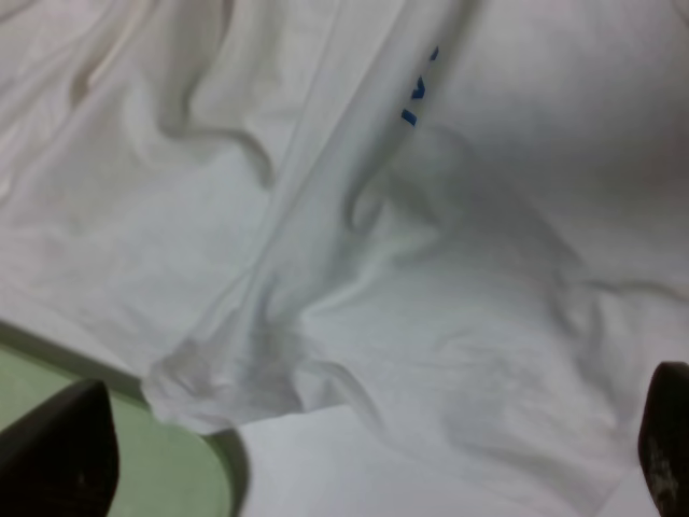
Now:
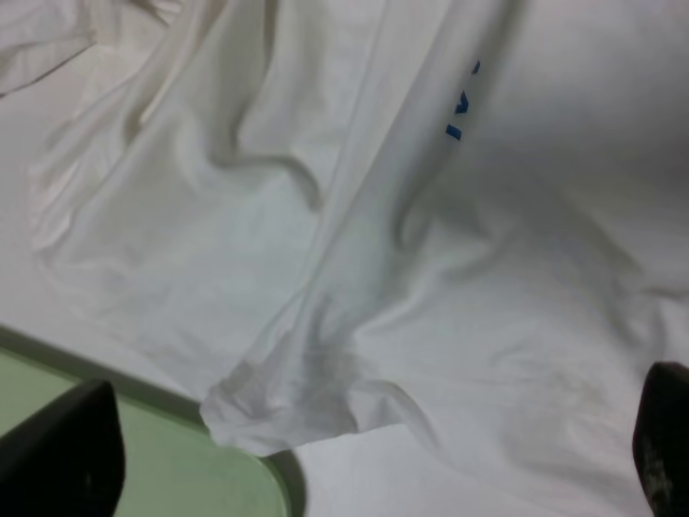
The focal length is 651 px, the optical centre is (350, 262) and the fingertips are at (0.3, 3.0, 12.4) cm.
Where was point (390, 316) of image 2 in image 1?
[337, 298]
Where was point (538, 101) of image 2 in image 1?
[493, 94]
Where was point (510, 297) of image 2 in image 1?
[456, 284]
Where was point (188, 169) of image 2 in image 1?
[137, 137]
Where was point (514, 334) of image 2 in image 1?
[458, 320]
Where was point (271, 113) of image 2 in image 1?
[226, 84]
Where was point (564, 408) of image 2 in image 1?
[504, 394]
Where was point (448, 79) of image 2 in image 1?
[406, 63]
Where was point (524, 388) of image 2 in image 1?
[466, 373]
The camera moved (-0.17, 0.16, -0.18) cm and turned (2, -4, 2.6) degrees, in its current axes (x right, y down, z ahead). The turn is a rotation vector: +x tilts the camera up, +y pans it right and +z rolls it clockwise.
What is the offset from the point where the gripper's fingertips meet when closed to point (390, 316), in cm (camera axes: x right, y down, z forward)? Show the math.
Match in image 1: (337, 298)
Lens distortion: small
Without the rotation = (337, 298) rotated by (-2, 4, -2.6) degrees = (385, 320)
Shift in x = 385 - 390 = -5 px, too small to triangulate
Depth by eye: about 28.2 cm
Right of the camera = (x - centre x) * depth / focal length = (390 - 350) * 28.2 / 651 = 1.7 cm
Down from the camera = (y - centre y) * depth / focal length = (316 - 262) * 28.2 / 651 = 2.3 cm
From the fingertips = (right, down, depth) - fingertips = (1.7, 2.3, 28.2) - (0.3, 3.0, 12.4) = (1.4, -0.7, 15.8) cm
Would closing now pinch that exact spot? no
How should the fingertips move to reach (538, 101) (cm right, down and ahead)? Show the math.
Match in image 1: (493, 94)
Lens distortion: small
Without the rotation = (493, 94) rotated by (-2, 4, -2.6) degrees = (533, 108)
Shift in y = 108 - 101 = 7 px, too small to triangulate
Depth by eye: about 27.7 cm
Right of the camera: about 7.9 cm
Down from the camera: about -6.7 cm
From the fingertips = (right, down, depth) - fingertips = (7.9, -6.7, 27.7) - (0.3, 3.0, 12.4) = (7.6, -9.7, 15.3) cm
Would closing now pinch that exact spot? no
